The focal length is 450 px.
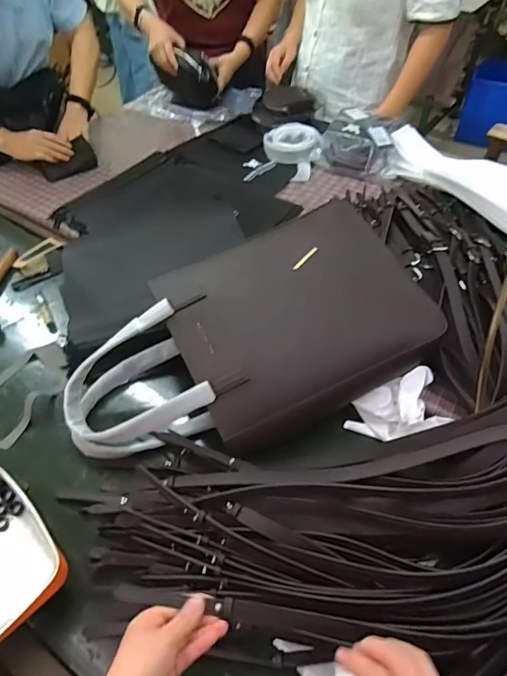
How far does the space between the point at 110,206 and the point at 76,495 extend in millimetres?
642

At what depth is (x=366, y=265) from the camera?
27.49 inches

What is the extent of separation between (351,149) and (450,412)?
688mm

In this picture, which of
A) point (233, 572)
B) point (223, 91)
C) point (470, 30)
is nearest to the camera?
point (233, 572)

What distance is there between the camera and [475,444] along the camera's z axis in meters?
0.557

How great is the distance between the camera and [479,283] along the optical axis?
765 millimetres

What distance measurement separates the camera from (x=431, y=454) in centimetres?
57.9

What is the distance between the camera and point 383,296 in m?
0.669

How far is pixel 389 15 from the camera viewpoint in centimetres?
106.5

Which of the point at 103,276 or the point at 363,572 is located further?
the point at 103,276

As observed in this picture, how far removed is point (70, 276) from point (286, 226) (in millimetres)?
410

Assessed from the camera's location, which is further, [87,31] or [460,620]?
[87,31]

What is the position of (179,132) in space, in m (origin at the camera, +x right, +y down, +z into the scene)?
(-0.209, -0.578, 1.259)

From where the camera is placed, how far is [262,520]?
554 millimetres

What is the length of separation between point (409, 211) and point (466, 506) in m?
0.604

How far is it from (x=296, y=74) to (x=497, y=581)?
1282 millimetres

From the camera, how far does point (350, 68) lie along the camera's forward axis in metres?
1.146

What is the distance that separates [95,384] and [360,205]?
2.173 feet

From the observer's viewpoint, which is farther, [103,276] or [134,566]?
[103,276]

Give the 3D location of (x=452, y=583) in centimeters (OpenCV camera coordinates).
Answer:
(21.5, 26.4, 48.3)

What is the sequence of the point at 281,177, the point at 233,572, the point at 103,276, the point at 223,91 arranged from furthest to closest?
the point at 223,91
the point at 281,177
the point at 103,276
the point at 233,572

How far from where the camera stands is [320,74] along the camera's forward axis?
1.192 m

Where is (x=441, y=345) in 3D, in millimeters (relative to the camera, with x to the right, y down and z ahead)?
(295, 11, 703)
